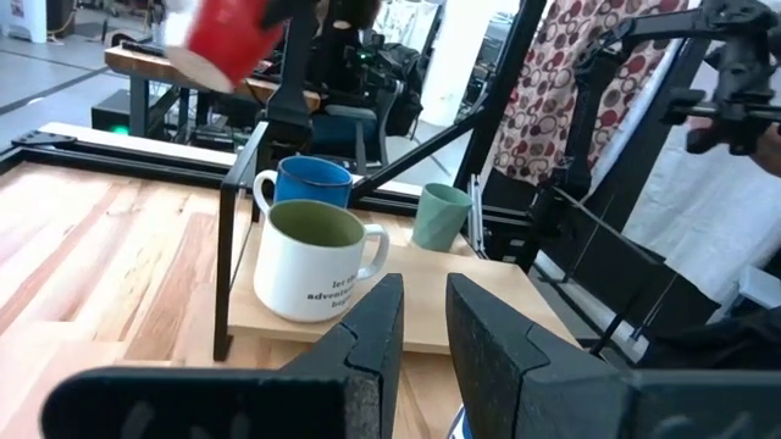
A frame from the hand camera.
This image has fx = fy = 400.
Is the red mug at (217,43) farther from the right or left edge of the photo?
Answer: right
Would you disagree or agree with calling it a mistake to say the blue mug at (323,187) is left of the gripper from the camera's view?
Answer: disagree
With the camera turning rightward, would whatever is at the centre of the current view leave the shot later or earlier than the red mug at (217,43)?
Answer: later
